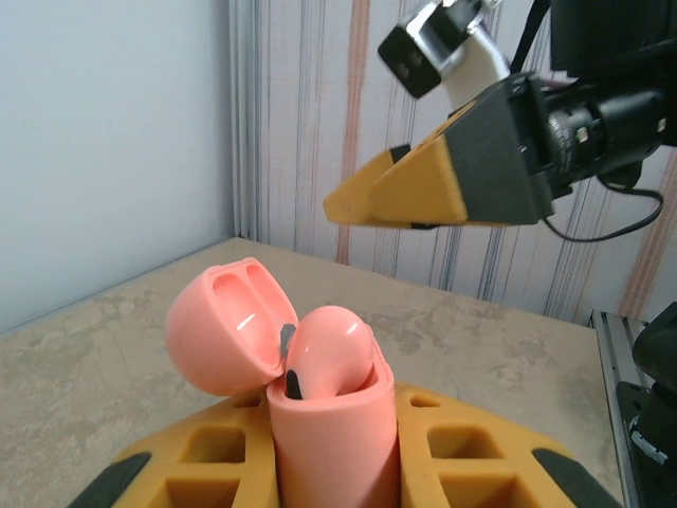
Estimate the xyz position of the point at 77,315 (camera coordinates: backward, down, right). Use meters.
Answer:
(-0.587, 0.093, -0.369)

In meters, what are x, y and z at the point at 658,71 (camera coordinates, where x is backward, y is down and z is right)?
(-0.238, -0.105, 0.189)

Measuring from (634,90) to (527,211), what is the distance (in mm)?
140

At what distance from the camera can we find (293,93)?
0.831 metres

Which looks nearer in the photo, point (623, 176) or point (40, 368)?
point (623, 176)

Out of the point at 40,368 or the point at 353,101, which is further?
the point at 353,101

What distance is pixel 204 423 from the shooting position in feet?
0.230

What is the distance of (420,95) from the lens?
0.833 ft

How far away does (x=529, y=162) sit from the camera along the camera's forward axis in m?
0.180

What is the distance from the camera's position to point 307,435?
0.198 feet

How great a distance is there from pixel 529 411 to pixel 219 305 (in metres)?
0.494

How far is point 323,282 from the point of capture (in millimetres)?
738

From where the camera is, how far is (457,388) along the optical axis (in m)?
0.490

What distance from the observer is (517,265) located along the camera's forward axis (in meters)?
0.732

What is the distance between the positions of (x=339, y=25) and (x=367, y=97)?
13.9cm

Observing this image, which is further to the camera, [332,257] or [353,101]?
[332,257]

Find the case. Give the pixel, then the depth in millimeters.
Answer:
[333, 434], 59 millimeters

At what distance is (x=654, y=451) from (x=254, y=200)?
2.652ft
